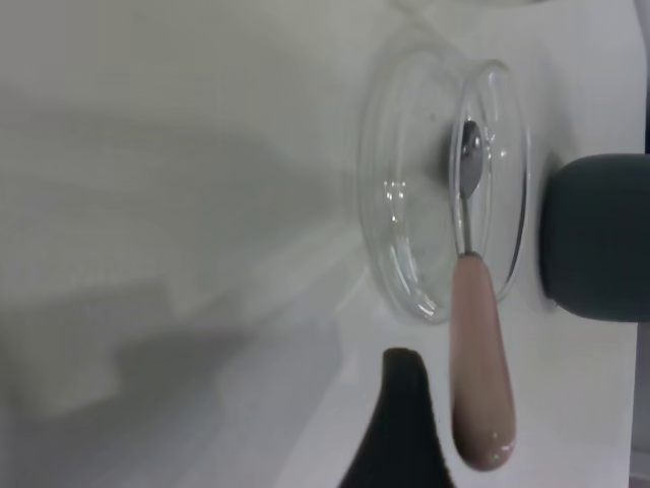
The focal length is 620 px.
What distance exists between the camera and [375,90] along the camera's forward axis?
188 millimetres

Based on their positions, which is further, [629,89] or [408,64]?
[629,89]

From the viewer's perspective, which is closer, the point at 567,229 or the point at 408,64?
the point at 408,64

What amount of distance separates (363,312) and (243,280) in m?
0.057

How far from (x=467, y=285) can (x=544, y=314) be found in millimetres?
243

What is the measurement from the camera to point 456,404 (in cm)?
11.7

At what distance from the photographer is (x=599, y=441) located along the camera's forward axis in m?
0.572

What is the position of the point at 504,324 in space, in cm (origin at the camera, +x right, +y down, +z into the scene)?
(8.5, 3.6, 30.6)

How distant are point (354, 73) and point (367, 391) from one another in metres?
0.096

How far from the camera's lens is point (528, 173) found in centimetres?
33.1

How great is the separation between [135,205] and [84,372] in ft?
0.101

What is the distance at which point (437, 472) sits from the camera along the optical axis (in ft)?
0.272

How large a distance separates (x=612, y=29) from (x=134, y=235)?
0.552 meters

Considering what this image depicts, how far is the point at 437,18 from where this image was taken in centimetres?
22.3

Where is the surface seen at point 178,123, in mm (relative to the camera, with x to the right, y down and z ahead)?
(-30, -25, 123)

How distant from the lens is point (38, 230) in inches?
3.89

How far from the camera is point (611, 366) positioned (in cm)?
62.0

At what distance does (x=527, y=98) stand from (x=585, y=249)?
0.084 m

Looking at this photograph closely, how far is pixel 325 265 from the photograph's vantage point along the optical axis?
17.0 cm

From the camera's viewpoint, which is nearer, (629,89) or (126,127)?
(126,127)

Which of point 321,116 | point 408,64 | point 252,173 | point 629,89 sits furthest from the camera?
point 629,89

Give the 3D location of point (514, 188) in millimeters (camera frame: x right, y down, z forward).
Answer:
(91, -31, 312)

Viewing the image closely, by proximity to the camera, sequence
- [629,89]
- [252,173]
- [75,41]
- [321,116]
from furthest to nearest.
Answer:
[629,89] → [321,116] → [252,173] → [75,41]
